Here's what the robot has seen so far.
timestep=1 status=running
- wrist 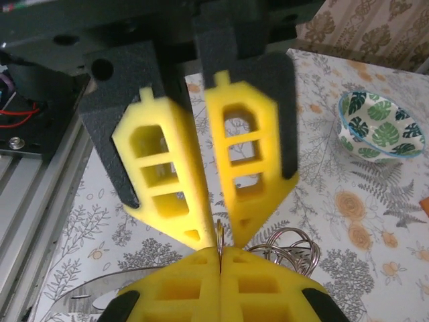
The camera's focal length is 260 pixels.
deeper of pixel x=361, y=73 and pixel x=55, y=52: Pixel x=361, y=73.
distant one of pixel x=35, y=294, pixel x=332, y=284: Pixel x=332, y=284.
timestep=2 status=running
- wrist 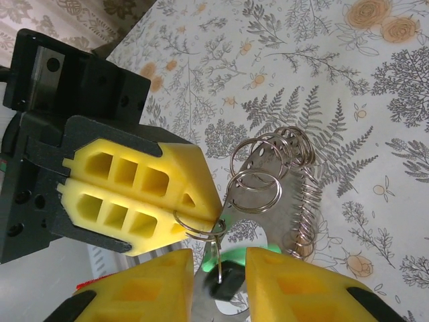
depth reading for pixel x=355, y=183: 0.233 meters.
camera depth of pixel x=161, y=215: 0.108 meters.
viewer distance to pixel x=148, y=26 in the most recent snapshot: 0.491 meters.
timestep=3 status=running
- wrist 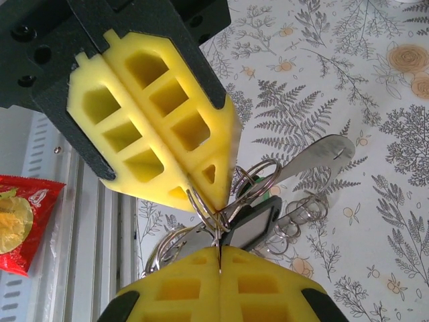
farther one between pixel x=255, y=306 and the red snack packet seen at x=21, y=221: The red snack packet seen at x=21, y=221.
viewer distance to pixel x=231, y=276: 0.070 meters.
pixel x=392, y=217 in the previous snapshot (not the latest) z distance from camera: 0.211 meters.
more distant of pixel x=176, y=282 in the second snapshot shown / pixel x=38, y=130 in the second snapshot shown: Pixel x=38, y=130 in the second snapshot shown.
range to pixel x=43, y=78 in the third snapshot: 0.085 meters.
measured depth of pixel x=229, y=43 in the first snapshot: 0.069 meters.
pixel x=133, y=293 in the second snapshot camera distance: 0.071 meters.
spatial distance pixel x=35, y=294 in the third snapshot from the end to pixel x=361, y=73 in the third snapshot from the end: 0.621 meters.
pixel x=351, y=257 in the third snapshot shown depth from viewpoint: 0.219 meters.
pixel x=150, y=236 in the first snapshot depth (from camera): 0.260 meters.
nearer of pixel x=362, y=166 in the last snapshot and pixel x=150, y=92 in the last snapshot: Pixel x=150, y=92 in the last snapshot.
